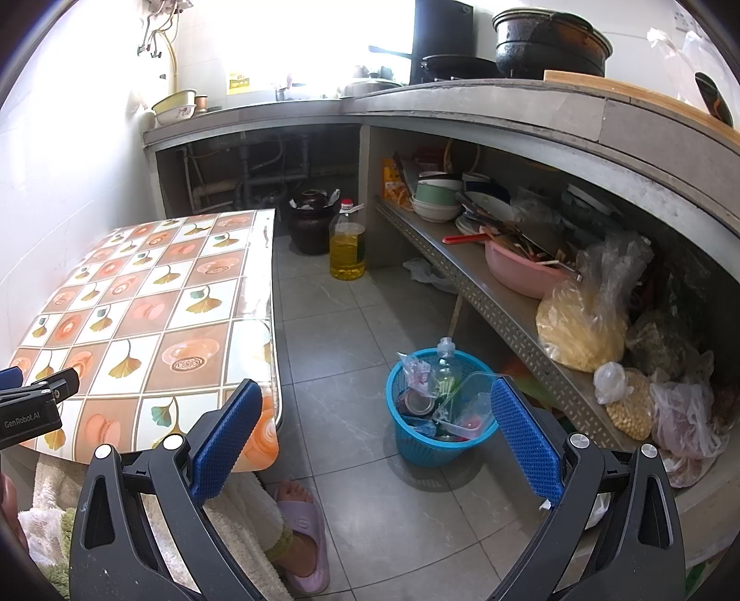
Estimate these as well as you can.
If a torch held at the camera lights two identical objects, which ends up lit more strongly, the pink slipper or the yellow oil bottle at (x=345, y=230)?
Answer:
the pink slipper
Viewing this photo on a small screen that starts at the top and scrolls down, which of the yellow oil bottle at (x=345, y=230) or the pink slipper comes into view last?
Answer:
the pink slipper
